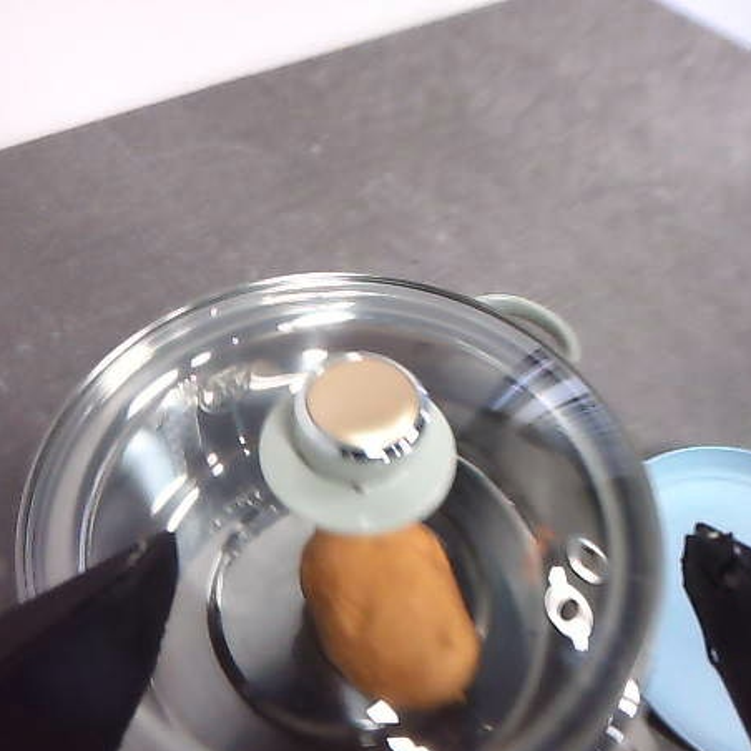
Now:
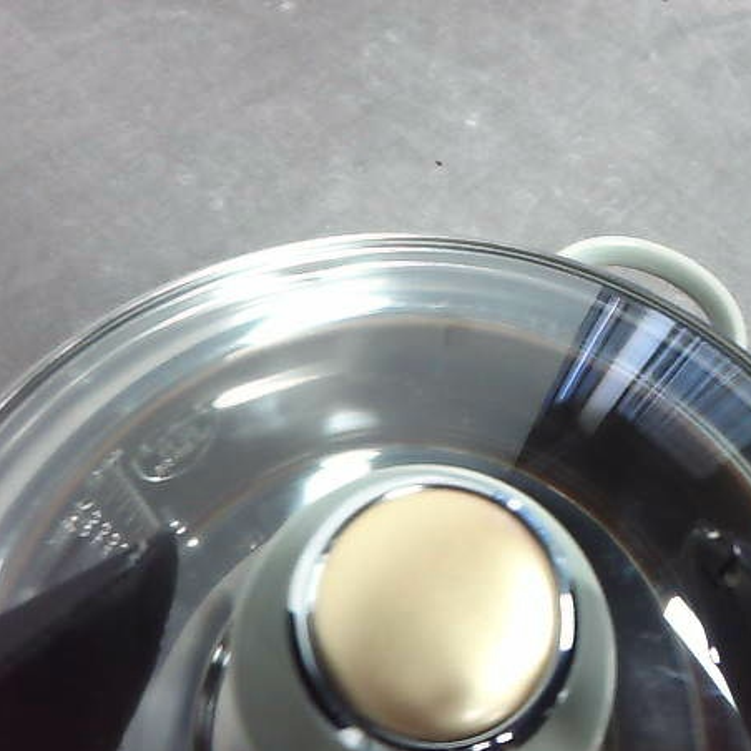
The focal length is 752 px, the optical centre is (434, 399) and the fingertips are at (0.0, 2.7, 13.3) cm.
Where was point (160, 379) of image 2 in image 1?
[223, 341]
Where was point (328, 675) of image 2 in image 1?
[315, 423]
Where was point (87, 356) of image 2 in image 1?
[183, 322]
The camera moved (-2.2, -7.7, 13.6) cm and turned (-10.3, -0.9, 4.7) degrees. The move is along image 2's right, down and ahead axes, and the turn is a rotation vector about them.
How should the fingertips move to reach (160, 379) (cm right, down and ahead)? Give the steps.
Same point in image 1: (223, 341)
Lens distortion: small
With the camera's turn undone = (223, 341) rotated by (10.3, 0.9, -4.7) degrees = (220, 220)
Parallax in y = 220 - 379 = -159 px
Pixels from centre = 220 - 399 = -179 px
Depth = (focal length * move down - pixels from centre * move ahead) / parallax = (752 * (-7.7) - (-179) * 13.6) / (-159) = (-5790.4 - (-2434.4)) / (-159) = -3356 / (-159) = 21.1 cm
Right of the camera = (x - centre x) * depth / focal length = (160 - 434) * 21.1 / 752 = -7.7 cm
Down from the camera = (y - centre y) * depth / focal length = (379 - 399) * 21.1 / 752 = -0.6 cm
Offset = (right, down, depth) - fingertips = (-7.7, -0.6, 21.1) - (0.0, 2.7, 13.3) = (-7.7, -3.3, 7.8) cm
Between the fingers? no
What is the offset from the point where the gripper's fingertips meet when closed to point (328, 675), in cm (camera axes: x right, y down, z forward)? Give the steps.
Same point in image 1: (315, 423)
Lens distortion: small
With the camera's turn undone = (315, 423) rotated by (10.3, 0.9, -4.7) degrees = (323, 297)
Parallax in y = 297 - 675 = -378 px
Pixels from centre = 297 - 399 = -102 px
Depth = (focal length * move down - pixels from centre * move ahead) / parallax = (752 * (-7.7) - (-102) * 13.6) / (-378) = (-5790.4 - (-1387.2)) / (-378) = -4403.2 / (-378) = 11.6 cm
Right of the camera = (x - centre x) * depth / focal length = (328 - 434) * 11.6 / 752 = -1.6 cm
Down from the camera = (y - centre y) * depth / focal length = (675 - 399) * 11.6 / 752 = 4.3 cm
Offset = (right, down, depth) - fingertips = (-1.6, 4.3, 11.6) - (0.0, 2.7, 13.3) = (-1.6, 1.6, -1.7) cm
Between the fingers? yes
